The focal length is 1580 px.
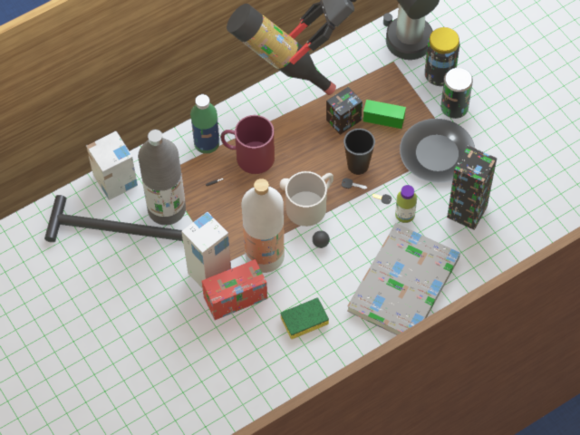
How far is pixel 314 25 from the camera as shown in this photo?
172.08 inches

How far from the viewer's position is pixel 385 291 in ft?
11.385

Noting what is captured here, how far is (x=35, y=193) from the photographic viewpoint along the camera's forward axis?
422.7cm

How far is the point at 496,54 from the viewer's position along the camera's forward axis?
12.486ft

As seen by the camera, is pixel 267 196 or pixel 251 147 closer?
pixel 267 196

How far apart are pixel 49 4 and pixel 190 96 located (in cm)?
71.3

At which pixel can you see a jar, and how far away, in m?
(441, 54), 3.649 m

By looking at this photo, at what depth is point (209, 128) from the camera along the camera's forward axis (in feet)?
11.765

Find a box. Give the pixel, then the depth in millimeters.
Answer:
(235, 289), 3413 millimeters

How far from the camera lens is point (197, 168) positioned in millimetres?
3659

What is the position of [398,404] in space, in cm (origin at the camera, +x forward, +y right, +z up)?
(327.4, 22.4, -38.7)

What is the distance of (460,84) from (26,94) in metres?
1.060

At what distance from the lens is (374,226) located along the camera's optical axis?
3.580m

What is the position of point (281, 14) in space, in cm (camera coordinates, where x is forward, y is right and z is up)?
(423.3, -2.3, 54.2)

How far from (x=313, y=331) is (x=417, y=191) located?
1.396 ft

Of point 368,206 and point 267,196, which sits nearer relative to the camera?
point 267,196

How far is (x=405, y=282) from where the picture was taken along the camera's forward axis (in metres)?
3.481

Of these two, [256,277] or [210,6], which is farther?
[210,6]

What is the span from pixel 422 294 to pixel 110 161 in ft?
2.465
